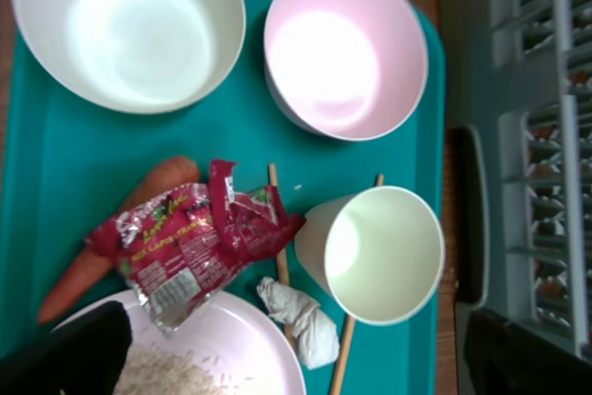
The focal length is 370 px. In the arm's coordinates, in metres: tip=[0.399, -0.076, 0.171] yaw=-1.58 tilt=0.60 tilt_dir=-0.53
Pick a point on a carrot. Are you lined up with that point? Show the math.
Carrot: pixel (175, 172)
Where the gripper would land if lowered vertically: (220, 253)
Error right in the picture ≈ -0.030 m
Error up in the picture ≈ 0.051 m
Picture right, in the arm's axes = (cos(yaw), sin(yaw)) = (cos(-1.58), sin(-1.58)) = (-0.009, -1.000)
Picture up, in the arm's axes = (-sin(yaw), cos(yaw)) = (1.000, -0.009)
Move = error right * picture right + error up * picture up = -0.030 * (-0.009, -1.000) + 0.051 * (1.000, -0.009) = (0.051, 0.030) m
New position = tip + move = (0.399, -0.076) + (0.051, 0.030) = (0.450, -0.046) m
Length of the move = sqrt(0.051^2 + 0.030^2) = 0.059 m
Lined up (within 0.02 m)? 0.059 >= 0.02, so no
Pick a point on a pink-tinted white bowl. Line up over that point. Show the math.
Pink-tinted white bowl: pixel (347, 70)
Where the gripper would land if lowered vertically: (220, 253)
Error right in the picture ≈ 0.094 m
Error up in the picture ≈ 0.136 m
Picture right, in the arm's axes = (cos(yaw), sin(yaw)) = (cos(-1.58), sin(-1.58)) = (-0.009, -1.000)
Picture up, in the arm's axes = (-sin(yaw), cos(yaw)) = (1.000, -0.009)
Move = error right * picture right + error up * picture up = 0.094 * (-0.009, -1.000) + 0.136 * (1.000, -0.009) = (0.135, -0.095) m
New position = tip + move = (0.399, -0.076) + (0.135, -0.095) = (0.534, -0.171) m
Length of the move = sqrt(0.135^2 + (-0.095)^2) = 0.165 m
Lined up before the move (within 0.02 m)? 0.165 >= 0.02, so no
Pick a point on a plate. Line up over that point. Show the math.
Plate: pixel (235, 341)
Where the gripper would land if lowered vertically: (220, 253)
Error right in the picture ≈ 0.012 m
Error up in the picture ≈ -0.062 m
Picture right, in the arm's axes = (cos(yaw), sin(yaw)) = (cos(-1.58), sin(-1.58)) = (-0.009, -1.000)
Picture up, in the arm's axes = (-sin(yaw), cos(yaw)) = (1.000, -0.009)
Move = error right * picture right + error up * picture up = 0.012 * (-0.009, -1.000) + (-0.062) * (1.000, -0.009) = (-0.062, -0.011) m
New position = tip + move = (0.399, -0.076) + (-0.062, -0.011) = (0.337, -0.087) m
Length of the move = sqrt((-0.062)^2 + (-0.011)^2) = 0.063 m
Lined up before the move (within 0.02 m)? 0.063 >= 0.02, so no
